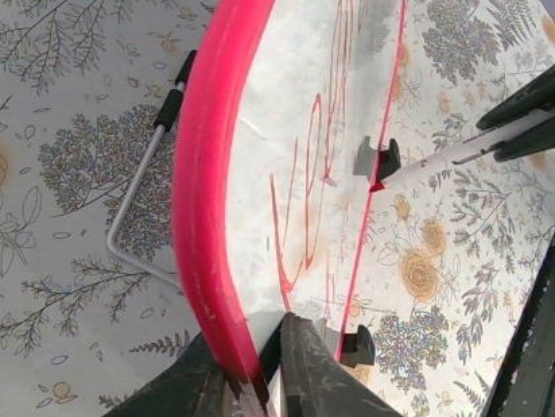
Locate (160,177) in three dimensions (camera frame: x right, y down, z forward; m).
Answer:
(-0.068, -0.017, 0.338)

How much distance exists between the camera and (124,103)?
34.2 centimetres

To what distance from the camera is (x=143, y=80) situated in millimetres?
355

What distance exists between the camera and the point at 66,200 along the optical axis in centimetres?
30.0

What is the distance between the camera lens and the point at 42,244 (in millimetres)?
285

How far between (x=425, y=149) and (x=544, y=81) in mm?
261

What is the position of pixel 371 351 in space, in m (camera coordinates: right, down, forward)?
(0.057, 0.087, 0.347)

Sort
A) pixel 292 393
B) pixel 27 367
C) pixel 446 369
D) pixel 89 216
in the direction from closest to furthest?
pixel 292 393 < pixel 27 367 < pixel 89 216 < pixel 446 369

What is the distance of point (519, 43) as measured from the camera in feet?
2.222

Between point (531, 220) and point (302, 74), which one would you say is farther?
point (531, 220)

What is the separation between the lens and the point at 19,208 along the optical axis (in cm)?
28.4

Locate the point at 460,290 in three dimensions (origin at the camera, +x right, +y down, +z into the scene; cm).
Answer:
(14.7, 6.7, 46.5)

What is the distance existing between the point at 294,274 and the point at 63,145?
0.671ft

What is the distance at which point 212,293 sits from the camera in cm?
8.8

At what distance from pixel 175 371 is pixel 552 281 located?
524 mm

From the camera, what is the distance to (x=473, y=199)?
20.46 inches

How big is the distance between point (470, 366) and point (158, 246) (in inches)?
10.51

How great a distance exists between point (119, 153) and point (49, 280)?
3.31 inches

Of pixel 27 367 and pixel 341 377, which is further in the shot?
pixel 27 367

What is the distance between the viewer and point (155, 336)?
0.992 feet

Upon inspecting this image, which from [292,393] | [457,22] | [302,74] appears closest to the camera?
[292,393]

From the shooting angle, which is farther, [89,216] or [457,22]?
[457,22]

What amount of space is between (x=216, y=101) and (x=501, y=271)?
0.481m
